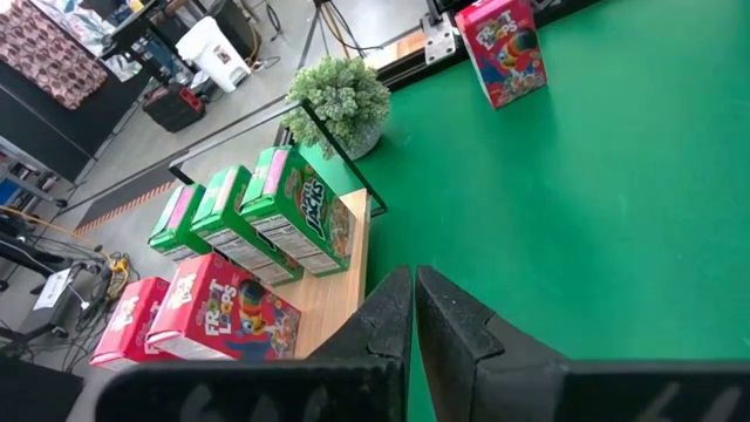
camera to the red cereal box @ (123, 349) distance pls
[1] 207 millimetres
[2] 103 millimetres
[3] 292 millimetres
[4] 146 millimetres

3

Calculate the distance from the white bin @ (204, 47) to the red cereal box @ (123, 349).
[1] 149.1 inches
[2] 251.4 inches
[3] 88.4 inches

1

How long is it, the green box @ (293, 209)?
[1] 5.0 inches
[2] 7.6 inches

1

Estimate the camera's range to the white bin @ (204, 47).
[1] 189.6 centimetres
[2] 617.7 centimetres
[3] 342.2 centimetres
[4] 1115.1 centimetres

3

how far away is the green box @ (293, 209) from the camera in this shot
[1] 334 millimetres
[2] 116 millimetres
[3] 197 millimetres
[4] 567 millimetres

1

